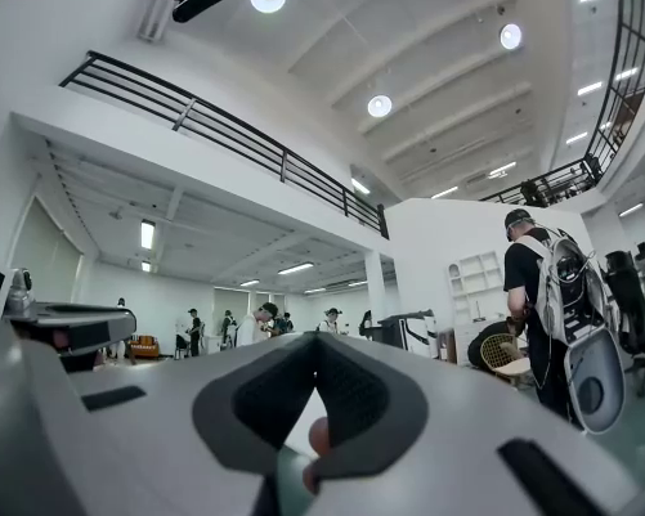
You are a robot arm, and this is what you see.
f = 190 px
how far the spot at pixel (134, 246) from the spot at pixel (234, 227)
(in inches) I get 117.9 in.
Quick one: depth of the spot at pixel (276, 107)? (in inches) I'd estimate 133.5 in.
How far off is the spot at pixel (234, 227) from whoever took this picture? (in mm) About 3211 mm.
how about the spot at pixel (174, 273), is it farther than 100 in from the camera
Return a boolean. True
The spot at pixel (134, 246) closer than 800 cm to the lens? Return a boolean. True
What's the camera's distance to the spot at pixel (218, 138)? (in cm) Roughly 219.1 cm.
